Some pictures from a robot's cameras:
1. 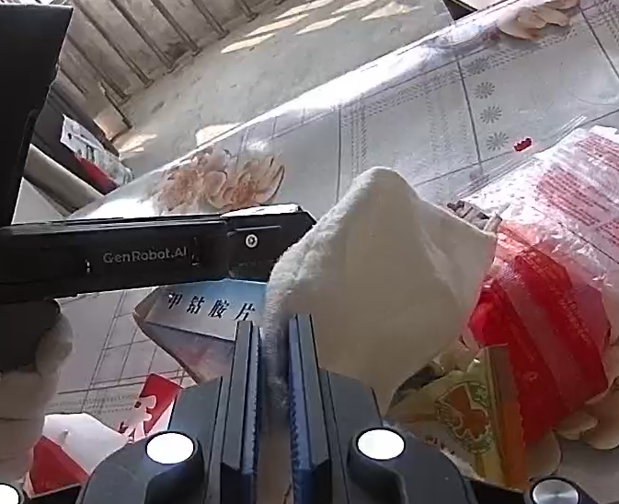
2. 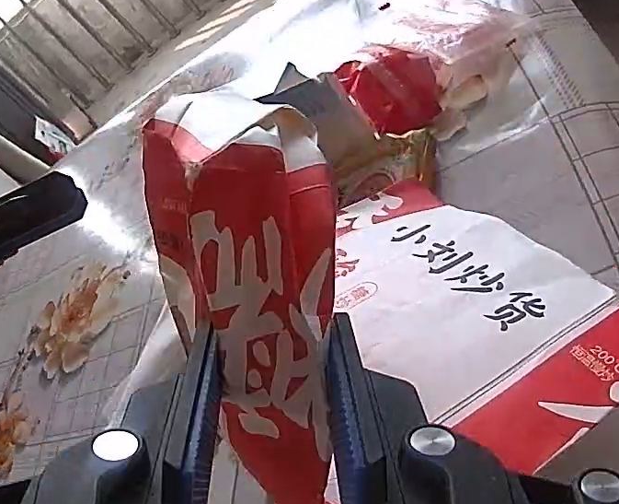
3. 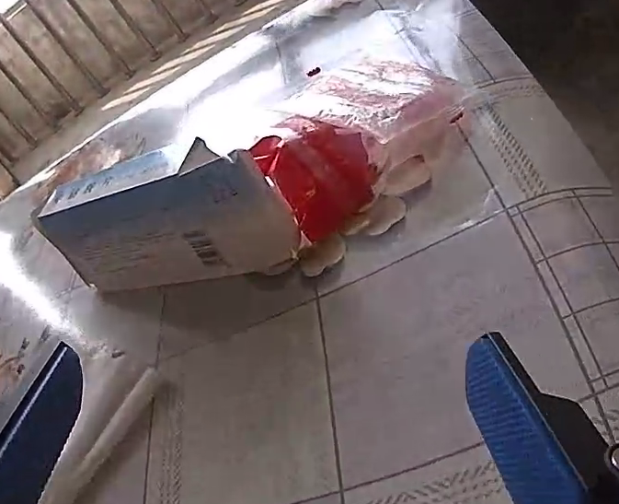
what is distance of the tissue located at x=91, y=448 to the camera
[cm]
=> 28.0cm
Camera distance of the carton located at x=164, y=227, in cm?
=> 30.0cm
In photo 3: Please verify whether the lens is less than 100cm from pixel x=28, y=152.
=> No
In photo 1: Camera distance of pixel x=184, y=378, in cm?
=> 33.6cm
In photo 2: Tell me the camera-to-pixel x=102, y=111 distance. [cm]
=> 242.6cm
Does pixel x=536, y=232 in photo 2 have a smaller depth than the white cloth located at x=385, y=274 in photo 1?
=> No
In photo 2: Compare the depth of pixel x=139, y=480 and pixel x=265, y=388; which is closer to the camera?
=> Pixel x=139, y=480
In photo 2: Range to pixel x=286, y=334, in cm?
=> 11.4cm
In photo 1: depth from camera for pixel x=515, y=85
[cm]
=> 33.2cm
